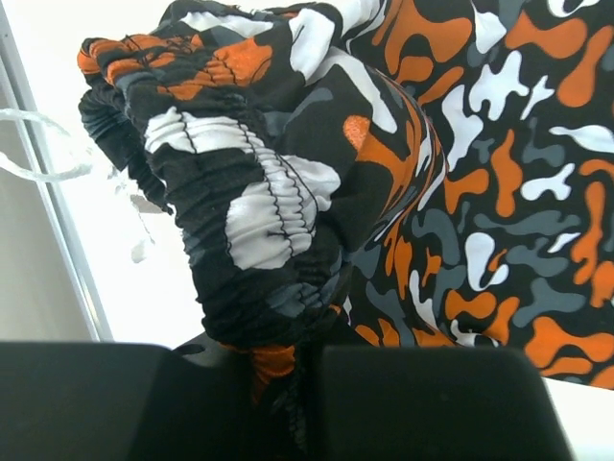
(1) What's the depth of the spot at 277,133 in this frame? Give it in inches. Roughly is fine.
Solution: 4 inches
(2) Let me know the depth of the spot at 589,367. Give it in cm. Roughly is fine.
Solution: 32 centimetres
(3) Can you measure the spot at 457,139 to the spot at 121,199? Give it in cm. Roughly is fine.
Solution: 31 centimetres
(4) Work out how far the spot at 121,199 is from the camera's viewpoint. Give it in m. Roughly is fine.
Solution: 0.36 metres
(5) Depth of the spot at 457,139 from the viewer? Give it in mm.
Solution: 293 millimetres
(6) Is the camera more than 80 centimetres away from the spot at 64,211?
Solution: no
